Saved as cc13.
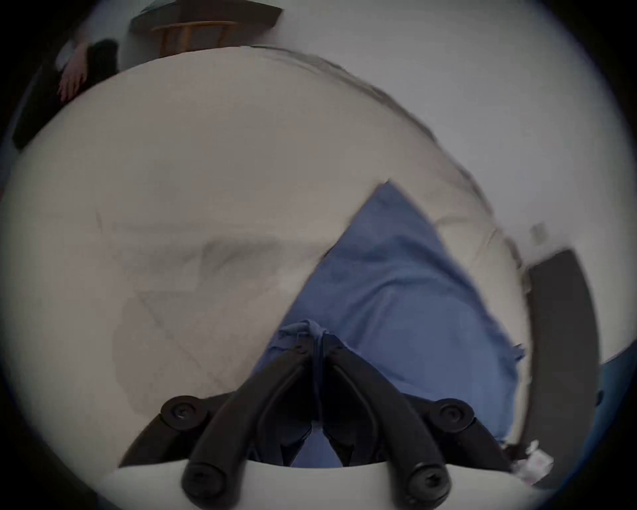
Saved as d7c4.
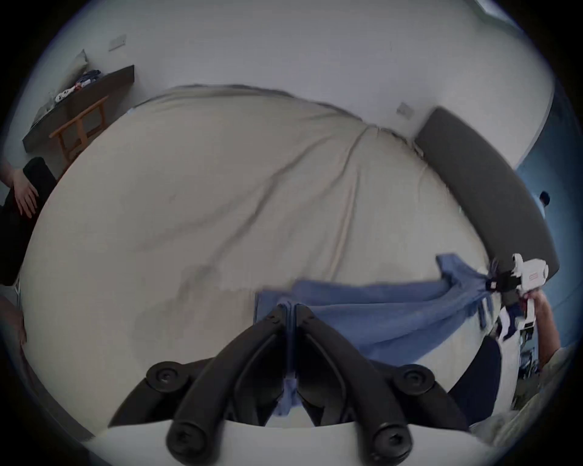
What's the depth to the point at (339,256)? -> 29.2 cm.
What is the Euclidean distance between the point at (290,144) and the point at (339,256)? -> 35.7 cm.
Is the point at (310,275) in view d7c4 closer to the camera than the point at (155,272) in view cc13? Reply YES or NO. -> NO.
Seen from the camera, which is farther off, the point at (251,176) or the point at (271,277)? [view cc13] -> The point at (251,176).
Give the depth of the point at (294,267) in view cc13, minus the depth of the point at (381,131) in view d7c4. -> -85.3 cm.
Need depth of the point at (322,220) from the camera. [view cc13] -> 16.8 cm.
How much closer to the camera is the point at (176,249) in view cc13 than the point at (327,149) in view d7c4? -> 40.1 cm.
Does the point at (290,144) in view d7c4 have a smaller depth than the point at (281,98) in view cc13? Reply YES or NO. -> NO.
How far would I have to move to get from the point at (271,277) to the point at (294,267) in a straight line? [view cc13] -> 1.9 cm.
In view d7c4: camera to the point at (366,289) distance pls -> 26.8 cm.
